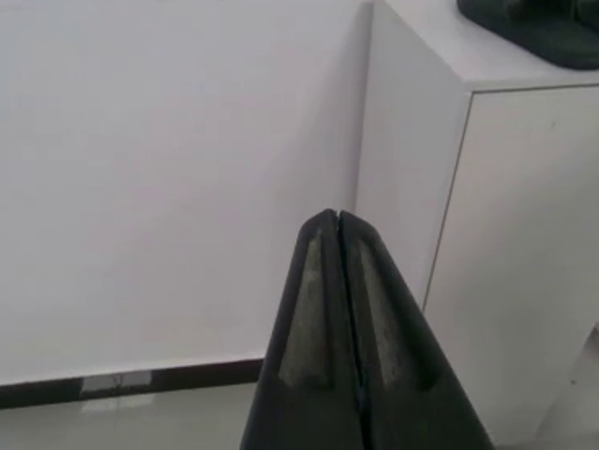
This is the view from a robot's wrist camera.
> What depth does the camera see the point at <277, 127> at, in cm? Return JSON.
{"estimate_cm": 73.7}
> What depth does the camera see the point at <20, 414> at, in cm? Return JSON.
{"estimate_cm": 98.0}
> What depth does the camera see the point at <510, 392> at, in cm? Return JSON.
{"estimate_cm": 74.9}
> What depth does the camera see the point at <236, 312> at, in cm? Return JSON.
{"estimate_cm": 93.9}
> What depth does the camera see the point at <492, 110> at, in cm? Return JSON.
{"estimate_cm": 46.5}
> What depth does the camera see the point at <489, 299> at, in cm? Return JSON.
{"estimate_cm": 61.9}
